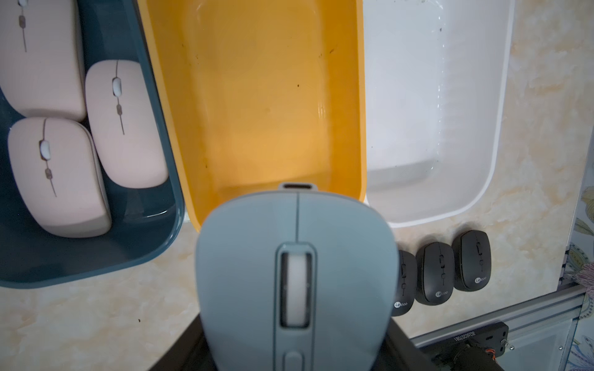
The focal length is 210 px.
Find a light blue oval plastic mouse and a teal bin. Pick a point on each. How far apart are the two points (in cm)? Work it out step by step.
Light blue oval plastic mouse: pixel (285, 250), depth ≈ 5.4 cm
Teal bin: pixel (97, 258), depth ≈ 18.3 cm
Offset across the image ≈ 17.7 cm
Depth offset = 18.3 - 5.4 = 12.9 cm
Total distance = sqrt(offset across the image^2 + depth offset^2) = sqrt(17.7^2 + 12.9^2) = 21.9 cm
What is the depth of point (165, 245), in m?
0.177
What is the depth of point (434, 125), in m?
0.277
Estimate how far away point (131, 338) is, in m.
0.256
